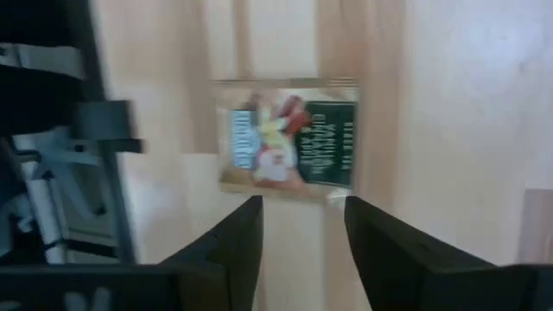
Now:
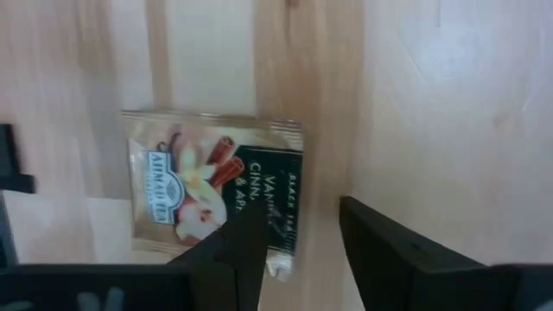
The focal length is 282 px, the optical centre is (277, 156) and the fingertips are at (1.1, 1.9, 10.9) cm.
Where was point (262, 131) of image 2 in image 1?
[323, 89]
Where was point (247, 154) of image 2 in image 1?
[312, 107]
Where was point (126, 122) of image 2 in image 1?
[216, 88]
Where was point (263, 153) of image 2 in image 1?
[325, 106]
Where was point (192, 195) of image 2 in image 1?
[267, 144]
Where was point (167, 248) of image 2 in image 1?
[246, 189]
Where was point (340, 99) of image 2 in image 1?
[387, 58]
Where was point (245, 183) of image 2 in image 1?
[310, 130]
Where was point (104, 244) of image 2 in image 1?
[196, 190]
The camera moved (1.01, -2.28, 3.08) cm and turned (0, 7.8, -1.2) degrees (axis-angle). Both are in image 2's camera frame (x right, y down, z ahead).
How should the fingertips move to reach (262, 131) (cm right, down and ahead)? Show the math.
Match in image 1: (323, 89)
Lens distortion: small
Without the rotation = (323, 89) rotated by (0, -7.8, 1.2) degrees = (286, 90)
Disparity in y = 90 - 131 = -41 px
Pixels from centre = 90 - 156 = -66 px
Depth = (focal length × move down - pixels from centre × move ahead) / disparity = (282 × (-2.28) - (-66) × 3.08) / (-41) = (-642.96 - (-203.28)) / (-41) = -439.68 / (-41) = 10.7 cm
Right of the camera = (x - centre x) × depth / focal length = (262 - 277) × 10.7 / 282 = -0.6 cm
Down from the camera = (y - centre y) × depth / focal length = (131 - 156) × 10.7 / 282 = -0.9 cm
Offset = (right, down, depth) - fingertips = (-0.6, -0.9, 10.7) - (1.1, 1.9, 10.9) = (-1.7, -2.8, -0.2) cm
Would the fingertips close on that exact spot? no
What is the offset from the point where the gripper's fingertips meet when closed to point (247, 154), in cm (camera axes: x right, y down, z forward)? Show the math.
Match in image 1: (312, 107)
Lens distortion: small
Without the rotation = (312, 107) rotated by (0, -7.8, 1.2) degrees = (274, 108)
Disparity in y = 108 - 154 = -46 px
Pixels from centre = 108 - 156 = -48 px
Depth = (focal length × move down - pixels from centre × move ahead) / disparity = (282 × (-2.28) - (-48) × 3.08) / (-46) = (-642.96 - (-147.84)) / (-46) = -495.12 / (-46) = 10.8 cm
Right of the camera = (x - centre x) × depth / focal length = (247 - 277) × 10.8 / 282 = -1.1 cm
Down from the camera = (y - centre y) × depth / focal length = (154 - 156) × 10.8 / 282 = -0.1 cm
Offset = (right, down, depth) - fingertips = (-1.1, -0.1, 10.8) - (1.1, 1.9, 10.9) = (-2.2, -2.0, -0.1) cm
Would the fingertips close on that exact spot? no
